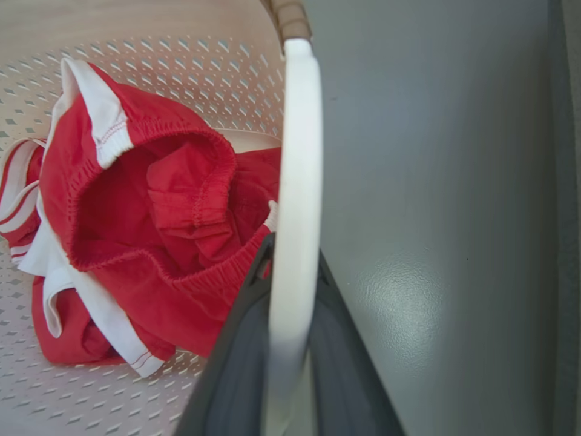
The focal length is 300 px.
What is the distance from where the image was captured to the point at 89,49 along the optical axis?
0.168m

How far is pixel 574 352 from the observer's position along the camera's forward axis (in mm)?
168

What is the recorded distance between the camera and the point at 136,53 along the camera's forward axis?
0.552 ft

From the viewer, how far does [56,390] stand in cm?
16.4

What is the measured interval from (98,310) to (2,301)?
11.3cm

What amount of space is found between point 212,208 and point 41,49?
0.141m

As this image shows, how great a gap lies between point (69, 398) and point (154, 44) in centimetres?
20.9

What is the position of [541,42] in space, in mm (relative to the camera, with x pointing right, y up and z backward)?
(199, 139, -231)

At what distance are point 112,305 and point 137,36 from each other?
0.534 feet

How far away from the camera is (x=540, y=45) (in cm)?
23.3

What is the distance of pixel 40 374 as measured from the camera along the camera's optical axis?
17.5 cm

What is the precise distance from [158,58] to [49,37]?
0.201 feet

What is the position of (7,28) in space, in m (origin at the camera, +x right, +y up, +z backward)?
(-0.157, 0.105, -0.148)

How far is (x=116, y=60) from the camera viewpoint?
17.3 cm

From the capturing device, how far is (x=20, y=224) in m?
0.217

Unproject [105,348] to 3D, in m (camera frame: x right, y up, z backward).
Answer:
(-0.122, -0.086, -0.188)

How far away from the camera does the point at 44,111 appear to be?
0.210 meters

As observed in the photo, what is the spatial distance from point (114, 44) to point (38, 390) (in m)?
0.208
